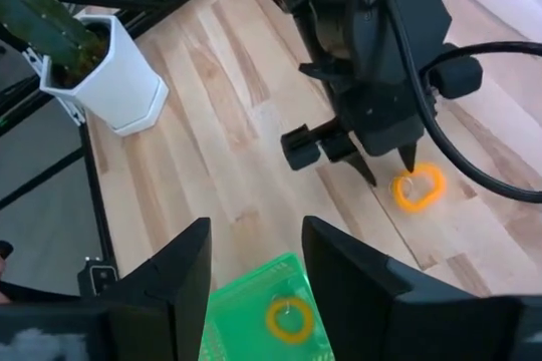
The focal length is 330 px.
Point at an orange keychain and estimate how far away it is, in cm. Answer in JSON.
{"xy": [429, 169], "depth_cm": 36.1}
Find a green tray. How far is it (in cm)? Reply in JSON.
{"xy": [239, 339], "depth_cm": 38.4}
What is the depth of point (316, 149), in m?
0.321
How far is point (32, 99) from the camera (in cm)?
68.4
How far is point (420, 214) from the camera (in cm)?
35.2
